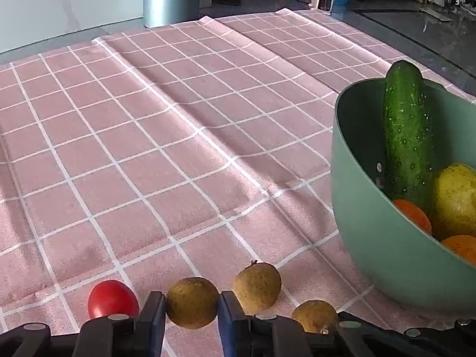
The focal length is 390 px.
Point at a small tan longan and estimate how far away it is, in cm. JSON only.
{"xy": [192, 302], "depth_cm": 14.4}
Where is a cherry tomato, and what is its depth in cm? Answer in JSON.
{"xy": [113, 300], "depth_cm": 18.8}
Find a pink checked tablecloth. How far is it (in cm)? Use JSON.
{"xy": [89, 184], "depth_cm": 27.7}
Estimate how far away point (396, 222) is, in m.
0.163
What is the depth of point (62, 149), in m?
0.304
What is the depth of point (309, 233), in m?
0.254
